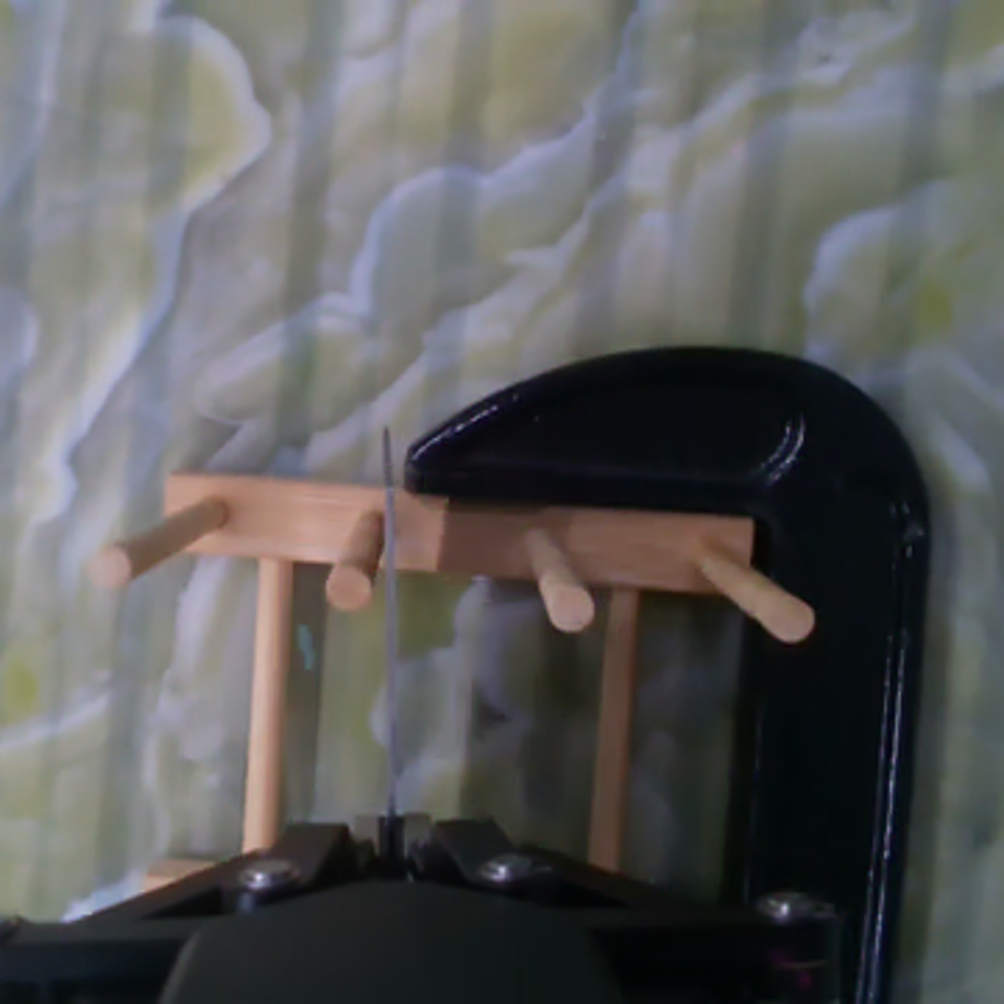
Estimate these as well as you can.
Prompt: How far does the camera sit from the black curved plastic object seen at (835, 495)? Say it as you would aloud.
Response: thirty-three centimetres

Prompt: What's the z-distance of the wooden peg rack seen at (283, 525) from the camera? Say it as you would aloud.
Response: thirty-three centimetres

